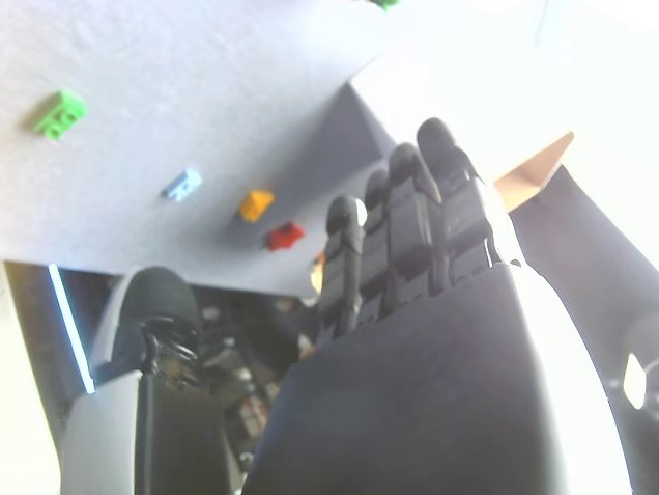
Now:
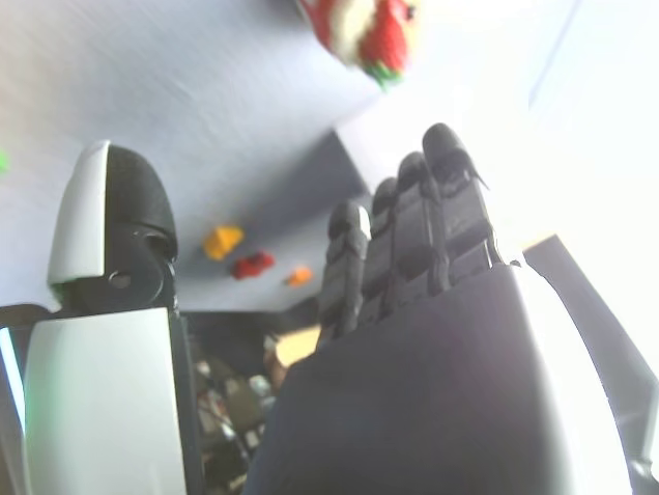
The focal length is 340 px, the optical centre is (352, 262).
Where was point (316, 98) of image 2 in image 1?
[330, 49]
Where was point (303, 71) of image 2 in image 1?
[317, 21]
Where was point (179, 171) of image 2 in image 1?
[218, 125]
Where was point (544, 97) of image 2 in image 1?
[548, 46]
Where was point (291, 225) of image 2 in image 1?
[317, 192]
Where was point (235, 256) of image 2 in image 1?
[268, 225]
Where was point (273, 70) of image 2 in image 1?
[292, 20]
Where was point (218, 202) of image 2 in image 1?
[251, 161]
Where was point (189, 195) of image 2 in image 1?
[226, 152]
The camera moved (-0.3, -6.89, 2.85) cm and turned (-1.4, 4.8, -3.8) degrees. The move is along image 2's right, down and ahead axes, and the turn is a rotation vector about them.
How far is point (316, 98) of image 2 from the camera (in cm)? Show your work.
Same point in image 1: (330, 49)
Lens distortion: small
With the camera's turn undone = (330, 49) rotated by (1.4, -4.8, 3.8) degrees = (315, 34)
Parallax in y = 34 - 98 = -64 px
Pixels from centre = 34 - 262 = -228 px
Depth = (focal length * move down - pixels from centre * move ahead) / parallax = (340 * (-6.89) - (-228) * 2.85) / (-64) = (-2342.6 - (-649.8)) / (-64) = -1692.8 / (-64) = 26.4 cm
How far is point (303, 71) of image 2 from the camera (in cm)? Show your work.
Same point in image 1: (317, 21)
Lens distortion: small
With the camera's turn undone = (317, 21) rotated by (1.4, -4.8, 3.8) degrees = (304, 3)
Parallax in y = 3 - 71 = -68 px
Pixels from centre = 3 - 262 = -259 px
Depth = (focal length * move down - pixels from centre * move ahead) / parallax = (340 * (-6.89) - (-259) * 2.85) / (-68) = (-2342.6 - (-738.15)) / (-68) = -1604.45 / (-68) = 23.6 cm
